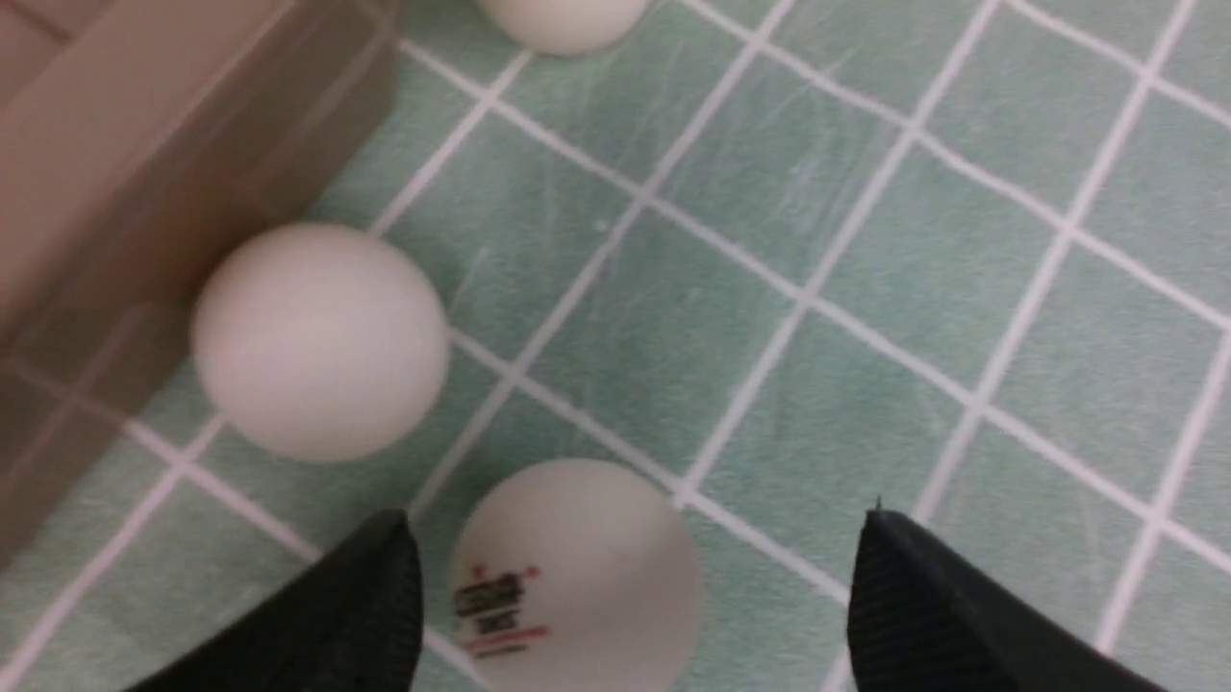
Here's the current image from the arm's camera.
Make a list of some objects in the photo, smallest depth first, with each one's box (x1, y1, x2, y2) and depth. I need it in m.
1. brown box: [0, 0, 400, 567], 0.077 m
2. white ball: [450, 459, 704, 692], 0.118 m
3. white ball: [191, 223, 449, 462], 0.128 m

